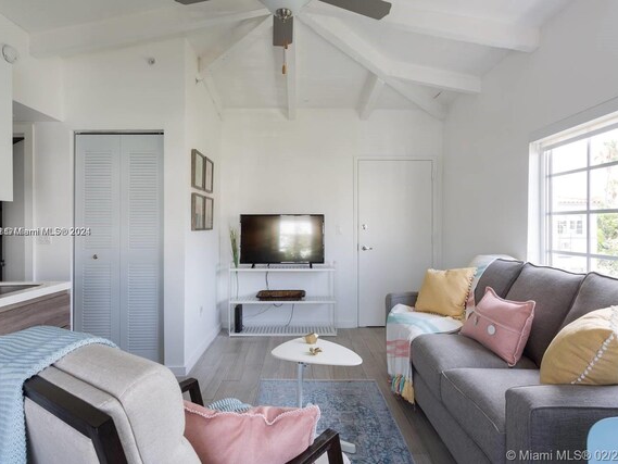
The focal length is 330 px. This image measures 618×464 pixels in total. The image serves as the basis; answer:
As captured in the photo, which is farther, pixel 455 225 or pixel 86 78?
pixel 455 225

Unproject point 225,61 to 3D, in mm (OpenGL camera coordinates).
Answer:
(-756, 1534, -2911)

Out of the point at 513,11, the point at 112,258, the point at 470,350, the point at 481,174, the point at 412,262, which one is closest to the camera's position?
the point at 470,350

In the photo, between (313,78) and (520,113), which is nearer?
(520,113)

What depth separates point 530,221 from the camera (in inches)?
103

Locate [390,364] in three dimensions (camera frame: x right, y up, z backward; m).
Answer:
(0.62, -1.01, -2.50)

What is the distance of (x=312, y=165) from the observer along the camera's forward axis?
4.07 m

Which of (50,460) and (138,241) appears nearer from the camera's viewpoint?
(50,460)

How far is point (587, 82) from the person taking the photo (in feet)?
6.76

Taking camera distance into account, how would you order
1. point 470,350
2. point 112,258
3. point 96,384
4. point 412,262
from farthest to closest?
point 412,262
point 112,258
point 470,350
point 96,384

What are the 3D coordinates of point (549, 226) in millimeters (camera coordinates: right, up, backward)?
(1852, 42, -2576)

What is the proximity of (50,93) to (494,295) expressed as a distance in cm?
366

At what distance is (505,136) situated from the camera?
291cm

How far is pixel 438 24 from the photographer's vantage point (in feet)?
7.80

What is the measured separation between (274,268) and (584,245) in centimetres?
274

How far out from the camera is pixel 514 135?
2.79 metres

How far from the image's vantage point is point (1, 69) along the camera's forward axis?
6.38 ft

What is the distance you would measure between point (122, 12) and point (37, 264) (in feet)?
7.01

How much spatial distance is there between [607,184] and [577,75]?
0.72m

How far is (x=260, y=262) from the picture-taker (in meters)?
3.80

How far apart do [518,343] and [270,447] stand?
1553 mm

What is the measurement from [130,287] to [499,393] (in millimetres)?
2756

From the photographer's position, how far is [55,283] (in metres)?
2.16
